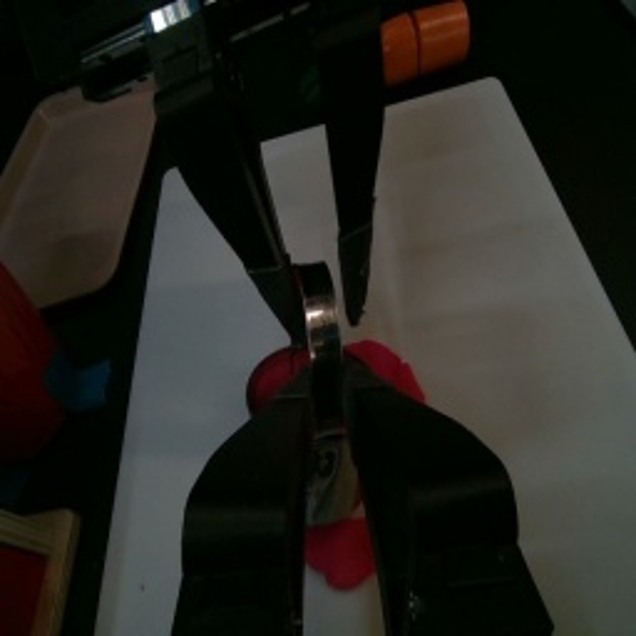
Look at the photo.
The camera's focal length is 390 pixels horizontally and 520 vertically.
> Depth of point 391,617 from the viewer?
about 0.100 m
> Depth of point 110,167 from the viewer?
about 0.351 m
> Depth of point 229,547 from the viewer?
about 0.069 m
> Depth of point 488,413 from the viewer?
about 0.199 m
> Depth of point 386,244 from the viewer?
about 0.259 m
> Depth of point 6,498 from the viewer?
about 0.227 m
